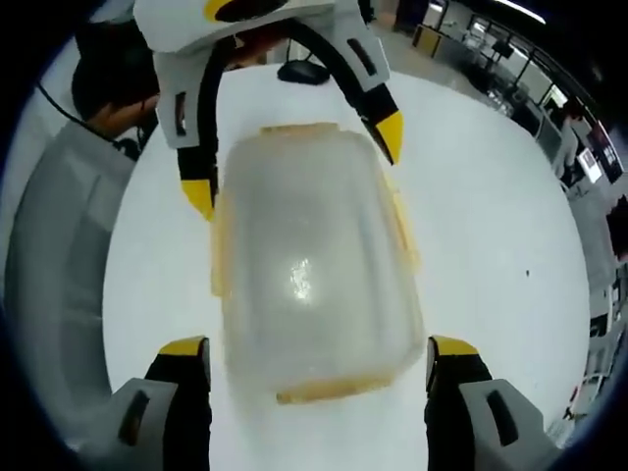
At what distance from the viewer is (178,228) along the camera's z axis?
7.31 inches

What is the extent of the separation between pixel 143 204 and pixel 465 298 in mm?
396

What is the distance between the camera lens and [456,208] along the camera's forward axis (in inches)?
8.44

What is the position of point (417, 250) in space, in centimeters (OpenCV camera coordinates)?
(10.1, 0.9, 19.1)

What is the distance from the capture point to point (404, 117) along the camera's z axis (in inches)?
10.81

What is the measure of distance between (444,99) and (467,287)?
434mm

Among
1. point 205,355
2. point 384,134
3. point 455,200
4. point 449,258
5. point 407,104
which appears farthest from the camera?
point 407,104

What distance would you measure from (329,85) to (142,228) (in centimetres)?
36.7

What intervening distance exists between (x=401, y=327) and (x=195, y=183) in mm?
197

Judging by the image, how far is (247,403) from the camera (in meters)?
0.132

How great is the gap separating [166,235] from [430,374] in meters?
0.254

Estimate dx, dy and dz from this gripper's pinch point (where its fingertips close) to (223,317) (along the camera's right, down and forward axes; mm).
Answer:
(-93, 11, 31)

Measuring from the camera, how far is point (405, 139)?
251mm

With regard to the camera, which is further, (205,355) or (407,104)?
(407,104)

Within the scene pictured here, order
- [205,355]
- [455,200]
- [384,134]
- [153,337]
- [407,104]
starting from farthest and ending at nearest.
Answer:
1. [407,104]
2. [455,200]
3. [153,337]
4. [384,134]
5. [205,355]

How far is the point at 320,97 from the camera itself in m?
0.277

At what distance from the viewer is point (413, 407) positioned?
0.134 meters

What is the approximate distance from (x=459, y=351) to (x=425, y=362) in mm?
104

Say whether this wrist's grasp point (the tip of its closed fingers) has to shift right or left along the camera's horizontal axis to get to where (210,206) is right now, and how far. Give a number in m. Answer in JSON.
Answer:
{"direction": "left", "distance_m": 0.087}

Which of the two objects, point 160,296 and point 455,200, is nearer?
point 160,296

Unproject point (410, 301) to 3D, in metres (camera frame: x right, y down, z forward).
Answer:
(0.086, 0.055, 0.171)

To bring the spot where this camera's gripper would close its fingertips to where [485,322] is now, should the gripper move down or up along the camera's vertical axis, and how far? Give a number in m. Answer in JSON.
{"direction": "down", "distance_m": 0.037}

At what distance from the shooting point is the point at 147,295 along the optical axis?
0.517ft

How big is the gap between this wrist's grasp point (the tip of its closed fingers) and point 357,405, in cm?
9.2

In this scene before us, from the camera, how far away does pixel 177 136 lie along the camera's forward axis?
90mm

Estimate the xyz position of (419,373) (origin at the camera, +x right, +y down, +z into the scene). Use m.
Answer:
(0.095, 0.123, 0.147)

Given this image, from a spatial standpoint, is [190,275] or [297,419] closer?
[297,419]
